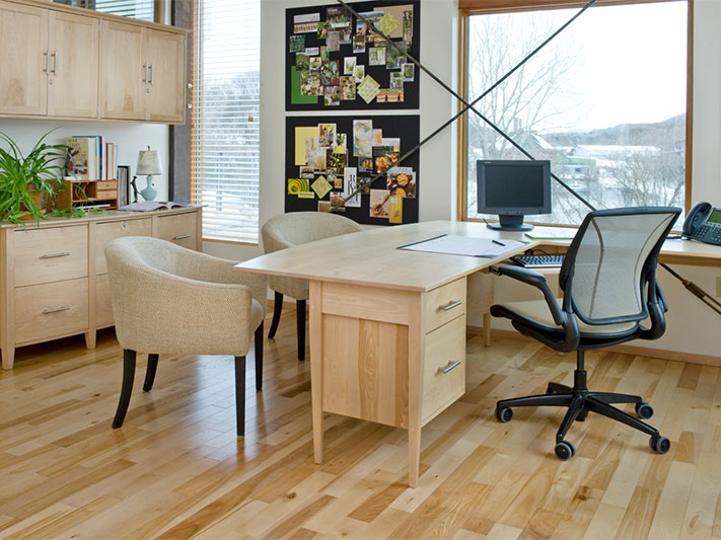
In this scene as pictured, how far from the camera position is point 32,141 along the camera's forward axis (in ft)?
15.8

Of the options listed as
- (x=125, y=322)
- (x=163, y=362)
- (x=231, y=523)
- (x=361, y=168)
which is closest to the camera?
(x=231, y=523)

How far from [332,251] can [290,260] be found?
322mm

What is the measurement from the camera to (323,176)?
17.7ft

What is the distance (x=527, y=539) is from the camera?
7.76 feet

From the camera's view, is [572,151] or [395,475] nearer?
[395,475]

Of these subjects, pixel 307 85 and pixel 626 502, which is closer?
pixel 626 502

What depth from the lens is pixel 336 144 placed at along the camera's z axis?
530cm

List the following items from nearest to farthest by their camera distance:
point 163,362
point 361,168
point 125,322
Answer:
1. point 125,322
2. point 163,362
3. point 361,168

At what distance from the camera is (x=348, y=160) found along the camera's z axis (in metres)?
5.27

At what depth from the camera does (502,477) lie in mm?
2820

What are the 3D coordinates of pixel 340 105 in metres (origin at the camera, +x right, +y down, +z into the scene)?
(-0.14, -1.14, 5.25)

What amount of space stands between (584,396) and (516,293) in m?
1.64

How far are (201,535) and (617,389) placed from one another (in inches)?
93.2

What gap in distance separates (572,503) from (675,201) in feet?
7.97

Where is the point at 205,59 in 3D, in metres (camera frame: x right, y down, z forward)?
(-1.21, -1.65, 5.94)

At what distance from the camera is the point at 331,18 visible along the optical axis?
5219 mm

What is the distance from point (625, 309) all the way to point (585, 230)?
16.7 inches

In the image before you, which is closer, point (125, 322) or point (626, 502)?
point (626, 502)

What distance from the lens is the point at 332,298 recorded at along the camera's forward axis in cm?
283

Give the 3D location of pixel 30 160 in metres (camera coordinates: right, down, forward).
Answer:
(-1.89, -0.63, 4.38)

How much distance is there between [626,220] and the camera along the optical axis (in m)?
2.91

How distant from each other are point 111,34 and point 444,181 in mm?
2328
